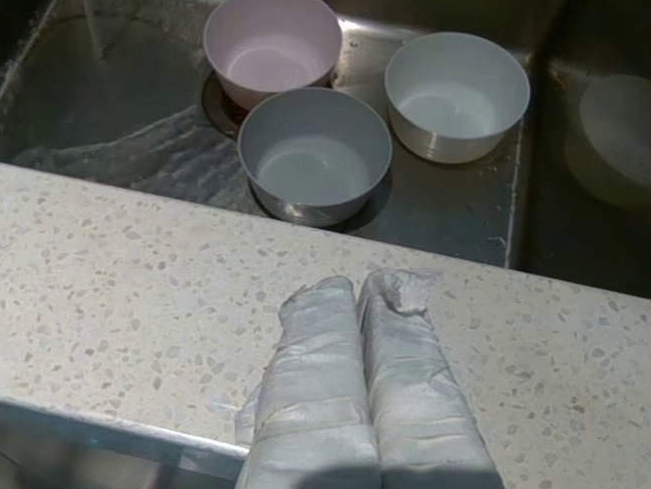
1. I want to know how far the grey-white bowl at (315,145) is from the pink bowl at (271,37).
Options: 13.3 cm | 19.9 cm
13.3 cm
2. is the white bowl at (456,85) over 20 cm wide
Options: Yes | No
No
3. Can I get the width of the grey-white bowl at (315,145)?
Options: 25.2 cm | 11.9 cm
11.9 cm
